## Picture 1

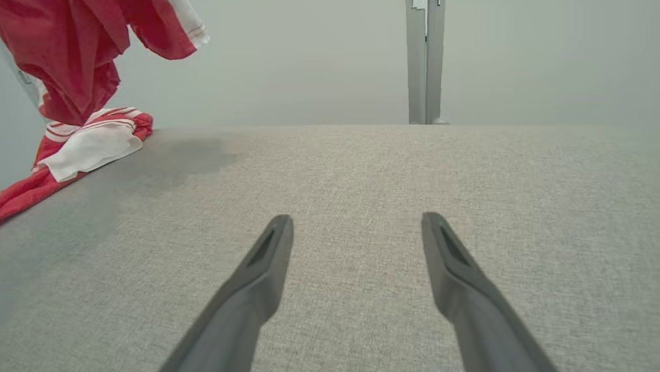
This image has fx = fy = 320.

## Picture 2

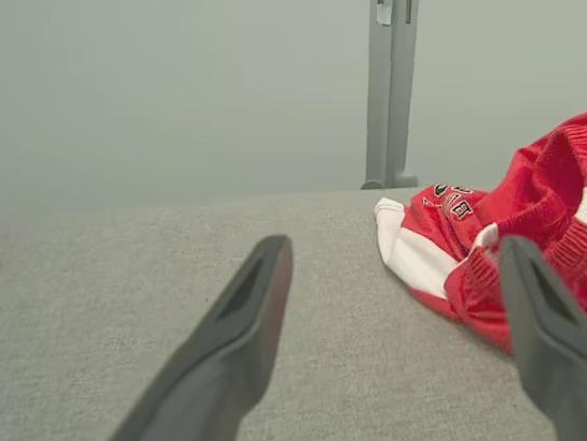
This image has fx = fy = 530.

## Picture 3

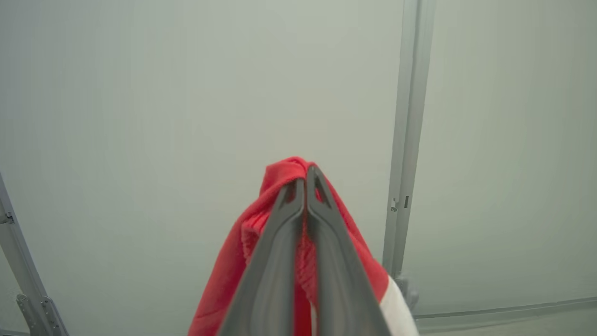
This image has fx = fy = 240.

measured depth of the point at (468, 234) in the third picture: 0.67 m
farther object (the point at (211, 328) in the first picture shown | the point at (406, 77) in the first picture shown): the point at (406, 77) in the first picture shown
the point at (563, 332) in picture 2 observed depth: 0.07 m
